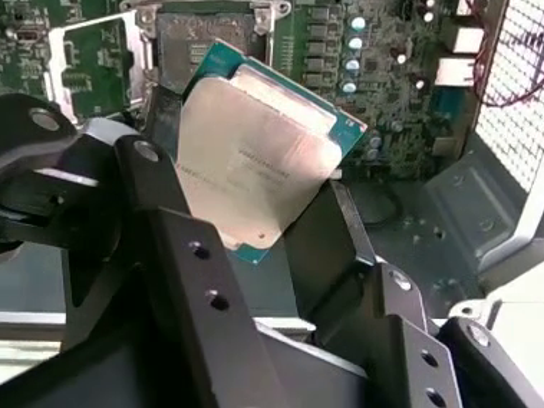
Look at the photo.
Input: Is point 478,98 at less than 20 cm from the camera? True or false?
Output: False.
